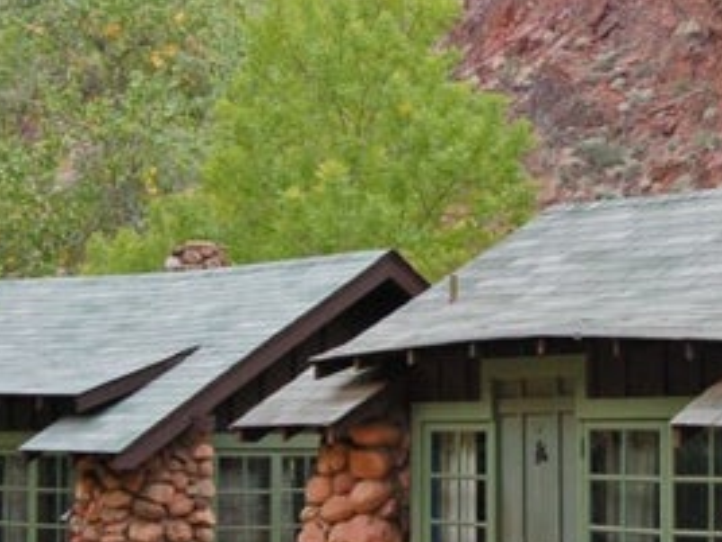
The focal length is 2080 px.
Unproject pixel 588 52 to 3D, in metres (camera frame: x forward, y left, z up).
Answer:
(58.99, -6.49, 6.24)

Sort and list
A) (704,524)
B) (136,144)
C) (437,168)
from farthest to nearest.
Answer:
1. (136,144)
2. (437,168)
3. (704,524)

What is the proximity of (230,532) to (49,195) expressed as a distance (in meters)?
16.4

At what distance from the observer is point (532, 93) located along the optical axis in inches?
2280

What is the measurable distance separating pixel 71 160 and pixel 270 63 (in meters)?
7.42

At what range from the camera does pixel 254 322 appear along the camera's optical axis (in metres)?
17.3

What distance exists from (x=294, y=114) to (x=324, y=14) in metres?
1.45

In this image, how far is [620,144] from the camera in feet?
178

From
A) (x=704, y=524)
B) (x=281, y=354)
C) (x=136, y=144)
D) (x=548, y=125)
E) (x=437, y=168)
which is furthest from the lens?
(x=548, y=125)

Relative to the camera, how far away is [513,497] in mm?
12935

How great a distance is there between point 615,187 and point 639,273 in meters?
39.0

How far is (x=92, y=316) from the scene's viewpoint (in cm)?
1959

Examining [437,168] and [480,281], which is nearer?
[480,281]

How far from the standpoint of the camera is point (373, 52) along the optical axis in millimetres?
27868

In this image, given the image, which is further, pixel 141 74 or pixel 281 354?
pixel 141 74

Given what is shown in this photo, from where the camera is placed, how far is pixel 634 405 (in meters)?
11.9

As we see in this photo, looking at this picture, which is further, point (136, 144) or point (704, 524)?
point (136, 144)

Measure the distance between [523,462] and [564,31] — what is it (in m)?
48.3

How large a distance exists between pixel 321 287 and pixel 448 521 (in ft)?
13.3

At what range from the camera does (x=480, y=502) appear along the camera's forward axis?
1339cm

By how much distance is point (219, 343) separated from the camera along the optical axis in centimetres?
1705

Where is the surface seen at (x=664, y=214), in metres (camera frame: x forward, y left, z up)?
(14.49, -2.13, 0.40)

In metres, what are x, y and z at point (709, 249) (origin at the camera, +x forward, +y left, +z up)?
(13.32, -2.25, 0.14)
